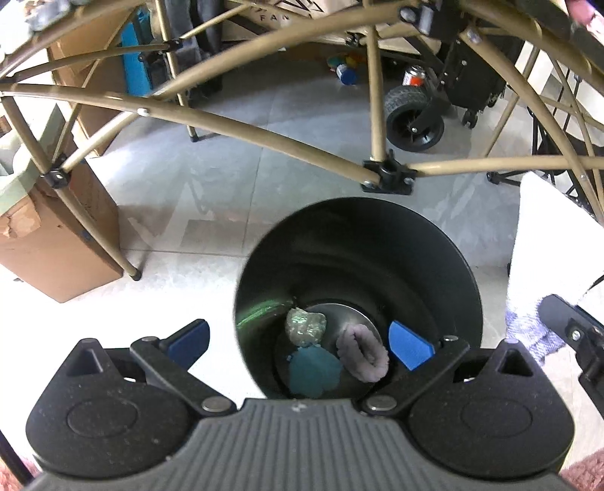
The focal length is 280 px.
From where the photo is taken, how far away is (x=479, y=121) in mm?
823

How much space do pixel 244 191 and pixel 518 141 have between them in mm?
1042

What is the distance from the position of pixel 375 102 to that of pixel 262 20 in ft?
1.598

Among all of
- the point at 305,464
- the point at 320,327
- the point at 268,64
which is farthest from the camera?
the point at 268,64

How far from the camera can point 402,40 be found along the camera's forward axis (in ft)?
1.570

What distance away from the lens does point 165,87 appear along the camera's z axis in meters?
0.169

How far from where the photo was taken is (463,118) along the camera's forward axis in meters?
0.797

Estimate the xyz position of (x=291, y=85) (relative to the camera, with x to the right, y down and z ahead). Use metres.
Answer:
(-0.032, -0.580, 0.860)

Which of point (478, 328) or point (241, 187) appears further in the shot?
point (241, 187)

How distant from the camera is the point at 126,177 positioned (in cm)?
64.8

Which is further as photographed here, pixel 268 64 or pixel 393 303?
pixel 268 64

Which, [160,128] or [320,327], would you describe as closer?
[320,327]

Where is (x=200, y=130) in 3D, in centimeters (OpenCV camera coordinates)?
(-29.1, -35.5, 73.2)

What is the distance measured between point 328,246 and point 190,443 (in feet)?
0.925

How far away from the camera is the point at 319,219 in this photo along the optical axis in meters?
0.276

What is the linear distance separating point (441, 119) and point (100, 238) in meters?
0.774

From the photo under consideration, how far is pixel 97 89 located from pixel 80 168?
381 millimetres

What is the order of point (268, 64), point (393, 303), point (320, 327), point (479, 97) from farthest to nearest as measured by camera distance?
1. point (268, 64)
2. point (479, 97)
3. point (320, 327)
4. point (393, 303)

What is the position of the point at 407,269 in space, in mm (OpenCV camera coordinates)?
(125, 21, 313)

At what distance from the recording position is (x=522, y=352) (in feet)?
0.236

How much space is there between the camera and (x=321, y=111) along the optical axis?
77.7cm

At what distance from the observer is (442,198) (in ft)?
2.051

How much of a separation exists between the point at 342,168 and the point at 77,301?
24.22 inches
